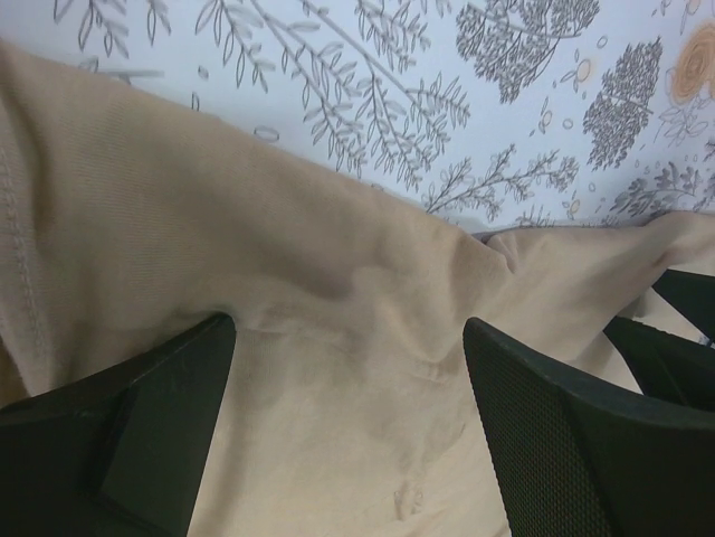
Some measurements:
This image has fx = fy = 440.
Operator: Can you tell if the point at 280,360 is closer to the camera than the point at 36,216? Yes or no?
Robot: No
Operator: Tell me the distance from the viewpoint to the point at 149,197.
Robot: Approximately 0.115m.
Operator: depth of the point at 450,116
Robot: Somewhere near 0.164m.
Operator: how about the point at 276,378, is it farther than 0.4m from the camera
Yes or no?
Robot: No
